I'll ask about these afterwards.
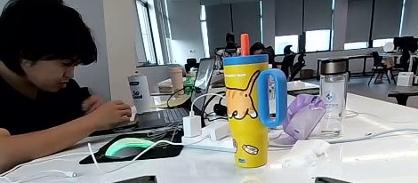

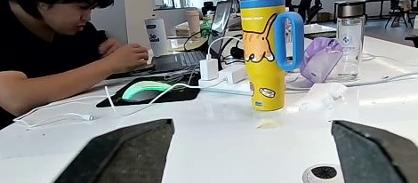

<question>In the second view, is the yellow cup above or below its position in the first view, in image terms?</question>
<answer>above</answer>
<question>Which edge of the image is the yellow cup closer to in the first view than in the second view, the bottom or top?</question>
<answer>bottom</answer>
